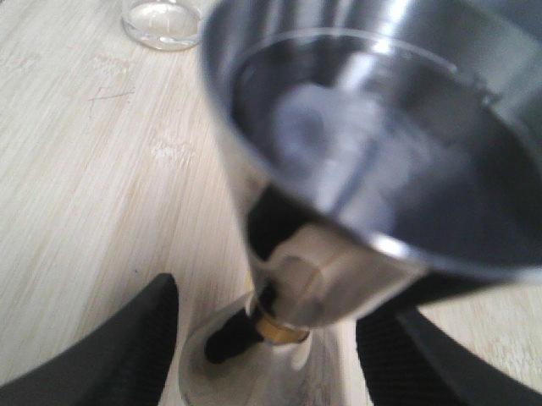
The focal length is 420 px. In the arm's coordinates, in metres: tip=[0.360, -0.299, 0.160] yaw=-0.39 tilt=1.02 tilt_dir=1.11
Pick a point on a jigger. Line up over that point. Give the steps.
Jigger: at (378, 135)
Where the gripper would land: (254, 341)
Offset right in the picture ≈ 0.018 m
Offset up in the picture ≈ 0.025 m
Picture right, in the arm's axes = (cos(yaw), sin(yaw)) = (cos(-0.39), sin(-0.39)) = (0.925, -0.380)
Picture up, in the arm's axes = (-sin(yaw), cos(yaw)) = (0.380, 0.925)
Move = offset right × picture right + offset up × picture up = 0.018 × (0.925, -0.380) + 0.025 × (0.380, 0.925) = (0.026, 0.016) m
New position = tip + move = (0.360, -0.299) + (0.026, 0.016) = (0.386, -0.283) m
Distance to move = √(0.026² + 0.016²) = 0.031 m
Already lined up (within 0.02 m)? 0.031 ≥ 0.02, so no
